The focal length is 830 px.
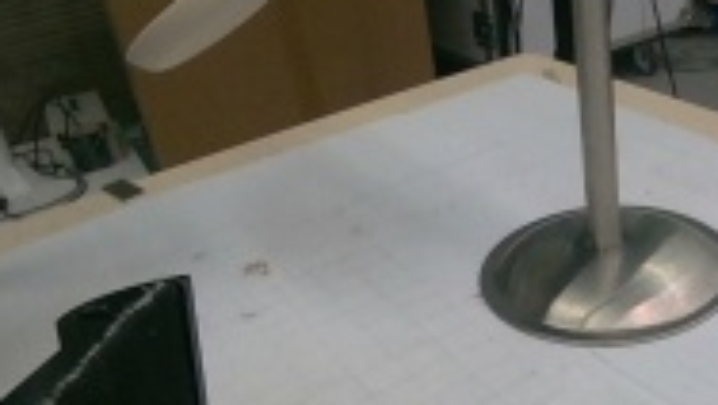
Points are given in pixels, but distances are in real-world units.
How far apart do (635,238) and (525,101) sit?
29.5cm

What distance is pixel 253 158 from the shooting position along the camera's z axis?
758mm

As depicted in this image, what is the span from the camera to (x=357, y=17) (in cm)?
217.6

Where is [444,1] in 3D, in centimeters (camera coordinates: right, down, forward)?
(28.7, -64.3, 273.5)

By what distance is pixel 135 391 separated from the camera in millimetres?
81

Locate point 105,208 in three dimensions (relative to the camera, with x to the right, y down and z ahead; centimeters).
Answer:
(-20.5, 0.7, 72.4)

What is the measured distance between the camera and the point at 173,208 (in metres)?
0.693

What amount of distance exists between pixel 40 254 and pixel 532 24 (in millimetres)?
1354

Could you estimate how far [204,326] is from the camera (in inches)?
20.27

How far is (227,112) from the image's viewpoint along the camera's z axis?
2117 millimetres

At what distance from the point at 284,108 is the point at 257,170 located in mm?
1457

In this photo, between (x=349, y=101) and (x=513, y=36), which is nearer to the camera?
(x=513, y=36)

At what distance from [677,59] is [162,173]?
2.632 m

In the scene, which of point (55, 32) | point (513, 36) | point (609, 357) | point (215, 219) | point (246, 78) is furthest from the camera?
point (55, 32)

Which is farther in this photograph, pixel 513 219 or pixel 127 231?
pixel 127 231

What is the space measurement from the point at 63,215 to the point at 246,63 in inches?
55.63

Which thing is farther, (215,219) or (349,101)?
(349,101)

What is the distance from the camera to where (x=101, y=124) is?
255.2 cm

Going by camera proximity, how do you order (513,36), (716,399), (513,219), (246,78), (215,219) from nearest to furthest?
(716,399)
(513,219)
(215,219)
(513,36)
(246,78)

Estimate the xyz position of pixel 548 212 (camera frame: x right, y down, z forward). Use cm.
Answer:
(12.8, 0.6, 55.0)

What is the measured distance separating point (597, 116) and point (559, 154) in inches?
8.26

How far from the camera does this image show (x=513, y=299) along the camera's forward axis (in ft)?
1.495

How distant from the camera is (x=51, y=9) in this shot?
9.058 ft
